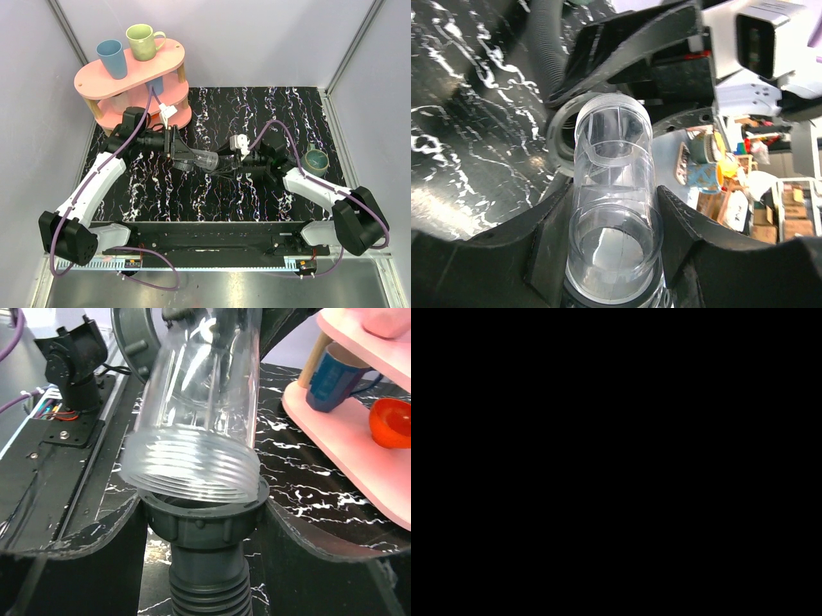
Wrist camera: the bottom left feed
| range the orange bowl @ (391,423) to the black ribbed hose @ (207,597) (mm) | 511 |
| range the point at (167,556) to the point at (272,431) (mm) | 434 |
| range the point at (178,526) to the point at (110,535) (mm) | 32 |
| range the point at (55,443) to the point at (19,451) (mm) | 51 |
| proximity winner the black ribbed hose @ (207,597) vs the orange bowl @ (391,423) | black ribbed hose |
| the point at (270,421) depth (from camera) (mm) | 518 |
